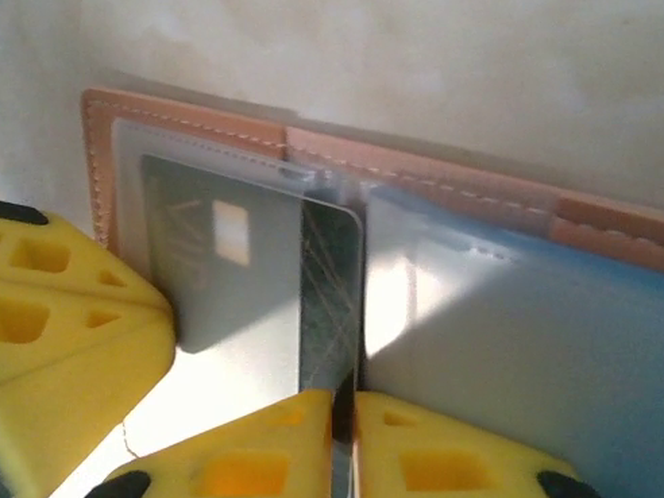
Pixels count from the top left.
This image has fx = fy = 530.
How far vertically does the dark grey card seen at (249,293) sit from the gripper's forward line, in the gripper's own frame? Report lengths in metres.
0.016 m up.
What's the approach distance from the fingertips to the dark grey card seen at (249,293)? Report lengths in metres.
0.015 m.
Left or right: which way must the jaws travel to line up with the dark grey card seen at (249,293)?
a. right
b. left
b
